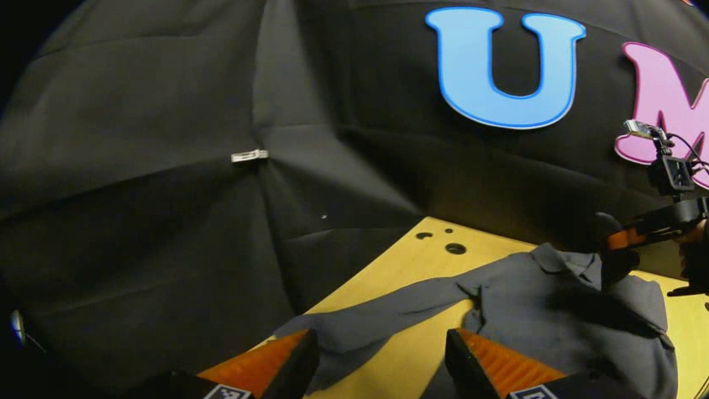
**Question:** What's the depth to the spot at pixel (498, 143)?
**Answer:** Approx. 0.519m.

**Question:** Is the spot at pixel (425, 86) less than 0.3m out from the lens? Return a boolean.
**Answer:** False

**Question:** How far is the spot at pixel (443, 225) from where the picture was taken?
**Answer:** Approx. 0.763m.

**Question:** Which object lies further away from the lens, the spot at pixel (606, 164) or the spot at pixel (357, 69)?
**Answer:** The spot at pixel (357, 69).

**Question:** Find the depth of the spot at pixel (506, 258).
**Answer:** Approx. 0.540m.

